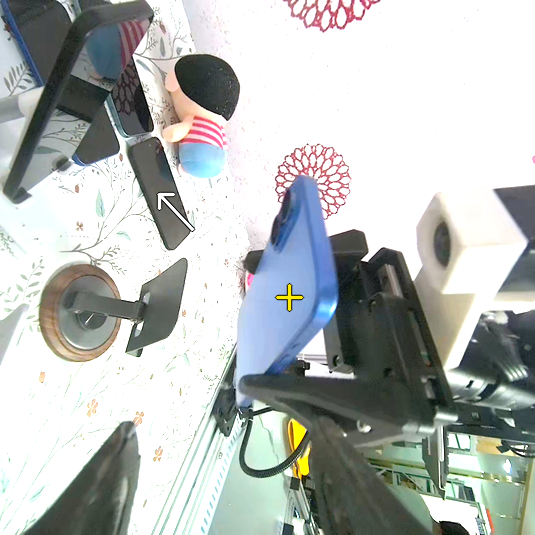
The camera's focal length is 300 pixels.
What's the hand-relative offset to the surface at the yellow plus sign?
right: 2.7 cm, then up: 1.8 cm, then forward: 4.7 cm
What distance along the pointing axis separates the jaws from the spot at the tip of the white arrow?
37.3 cm
